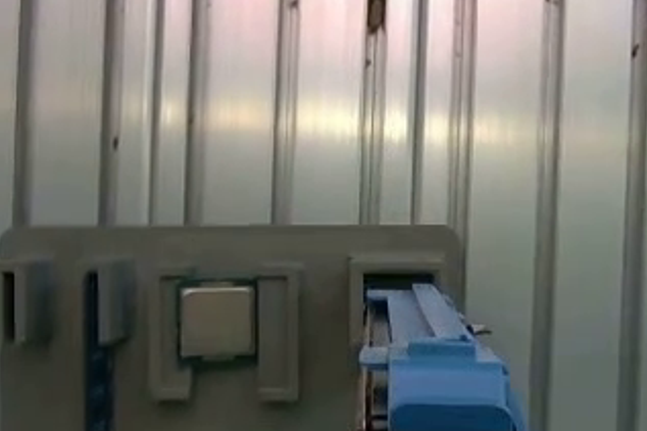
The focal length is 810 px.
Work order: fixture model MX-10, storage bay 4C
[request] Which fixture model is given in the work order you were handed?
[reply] MX-10
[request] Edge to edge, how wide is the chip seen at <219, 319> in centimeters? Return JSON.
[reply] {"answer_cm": 3.1}
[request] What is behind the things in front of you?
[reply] A ribbed, pale metal-like wall.
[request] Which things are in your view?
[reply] A grey board with brackets, a square silver chip-like piece, a blue plastic part and a ribbed wall.
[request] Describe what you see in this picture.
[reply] A grey board with raised brackets holds a square silver chip-like piece and a blue plastic part, in front of a ribbed, pale wall with a few dark rust-like marks.
